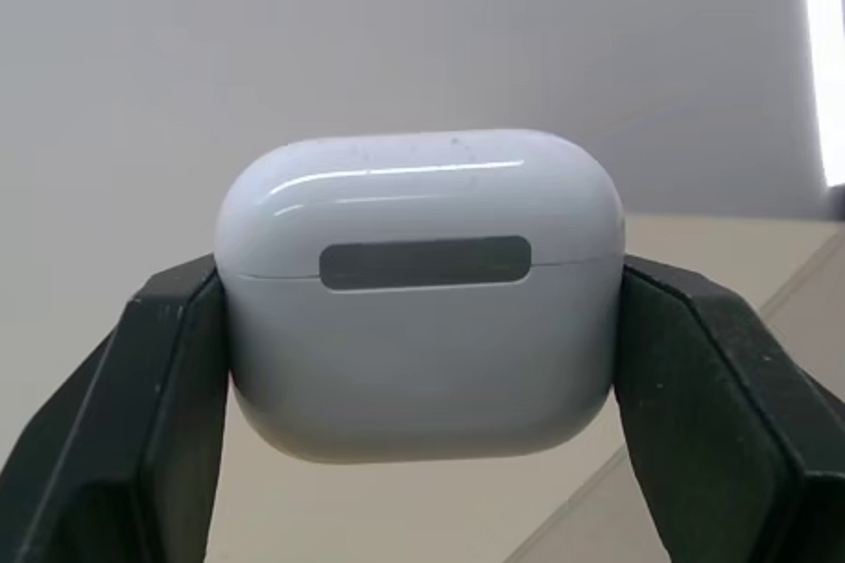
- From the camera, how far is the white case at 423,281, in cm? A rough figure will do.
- 9 centimetres.
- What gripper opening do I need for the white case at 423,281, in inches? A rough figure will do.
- 2 inches.
